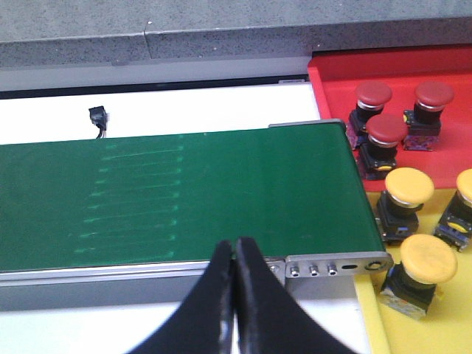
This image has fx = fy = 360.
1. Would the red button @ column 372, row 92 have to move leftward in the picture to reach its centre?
Yes
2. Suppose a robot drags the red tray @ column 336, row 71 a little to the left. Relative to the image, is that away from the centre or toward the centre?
Toward the centre
